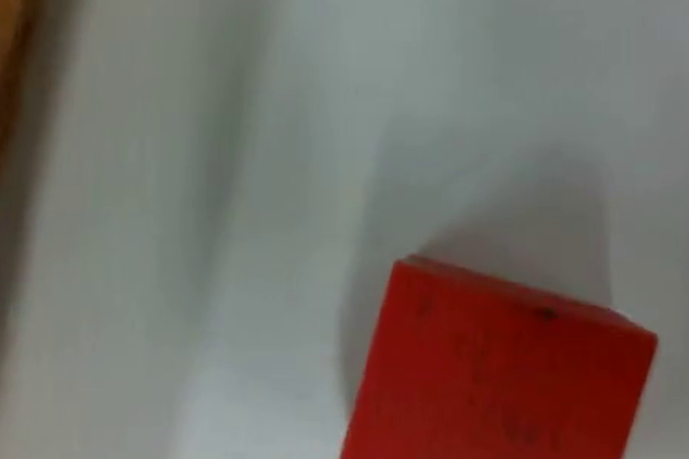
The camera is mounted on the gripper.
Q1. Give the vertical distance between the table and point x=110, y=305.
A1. 0.0 cm

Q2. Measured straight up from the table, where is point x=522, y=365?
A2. 4.9 cm

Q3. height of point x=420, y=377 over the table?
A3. 4.9 cm

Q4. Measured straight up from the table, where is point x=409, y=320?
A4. 4.8 cm

